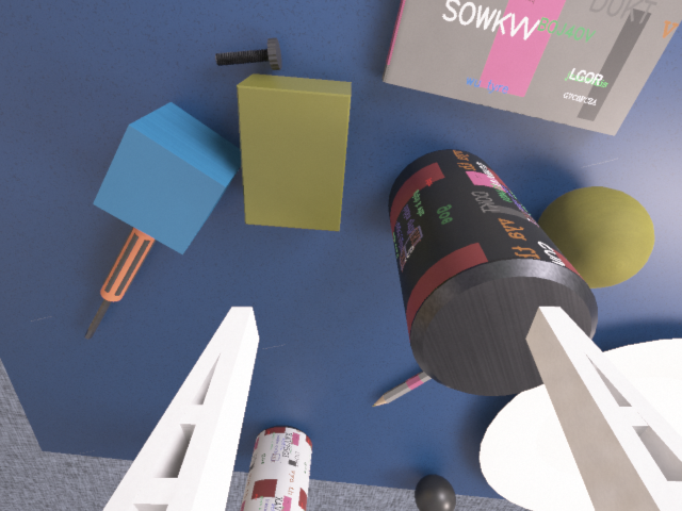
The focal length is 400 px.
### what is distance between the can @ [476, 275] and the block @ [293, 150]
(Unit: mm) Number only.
109

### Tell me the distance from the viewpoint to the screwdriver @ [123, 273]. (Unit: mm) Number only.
264

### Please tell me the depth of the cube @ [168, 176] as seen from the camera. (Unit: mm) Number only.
190

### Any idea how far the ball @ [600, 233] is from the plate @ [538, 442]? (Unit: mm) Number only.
253

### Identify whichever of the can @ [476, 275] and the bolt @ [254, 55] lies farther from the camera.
bolt

